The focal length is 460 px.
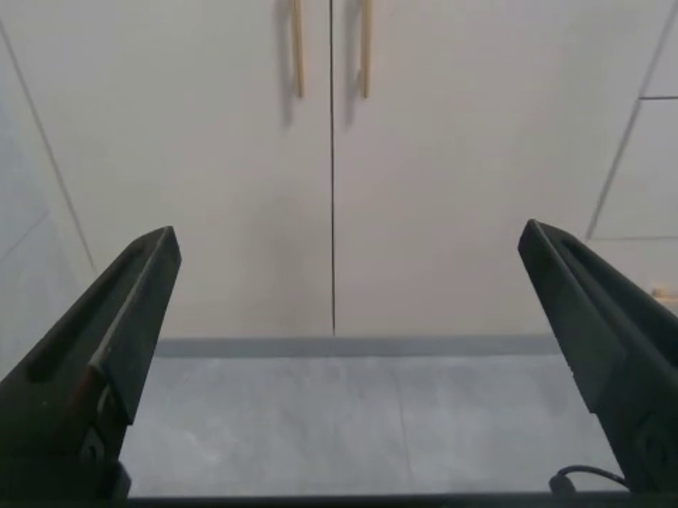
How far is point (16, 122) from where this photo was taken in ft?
1.851

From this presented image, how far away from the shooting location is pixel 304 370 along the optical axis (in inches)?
35.17

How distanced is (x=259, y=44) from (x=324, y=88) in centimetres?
9.1

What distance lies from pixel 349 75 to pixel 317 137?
0.088 metres

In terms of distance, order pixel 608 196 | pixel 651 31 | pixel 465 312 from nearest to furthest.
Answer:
1. pixel 651 31
2. pixel 608 196
3. pixel 465 312

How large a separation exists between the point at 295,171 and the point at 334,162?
0.053 meters

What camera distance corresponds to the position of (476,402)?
0.842 meters

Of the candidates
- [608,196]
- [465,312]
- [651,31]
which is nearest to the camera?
[651,31]

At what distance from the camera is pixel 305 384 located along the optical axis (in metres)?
0.870

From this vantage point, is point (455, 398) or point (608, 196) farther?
point (455, 398)

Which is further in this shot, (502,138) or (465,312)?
(465,312)

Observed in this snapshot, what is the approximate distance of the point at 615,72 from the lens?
555 mm

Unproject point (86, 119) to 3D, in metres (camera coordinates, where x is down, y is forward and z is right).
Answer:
(-0.174, 0.569, -0.325)

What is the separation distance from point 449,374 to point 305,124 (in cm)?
56.3

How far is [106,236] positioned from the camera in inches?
26.54

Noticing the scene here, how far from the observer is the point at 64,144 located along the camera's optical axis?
0.587 metres

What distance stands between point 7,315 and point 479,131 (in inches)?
25.69

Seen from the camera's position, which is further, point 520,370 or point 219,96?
point 520,370

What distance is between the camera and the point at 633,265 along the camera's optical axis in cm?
74.4

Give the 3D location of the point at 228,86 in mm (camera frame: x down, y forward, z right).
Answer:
(-205, 552, -136)

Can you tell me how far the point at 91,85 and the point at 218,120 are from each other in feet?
0.519

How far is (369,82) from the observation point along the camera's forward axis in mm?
554

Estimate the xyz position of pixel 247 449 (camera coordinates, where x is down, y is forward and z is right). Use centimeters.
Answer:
(33.7, 76.9, -15.8)
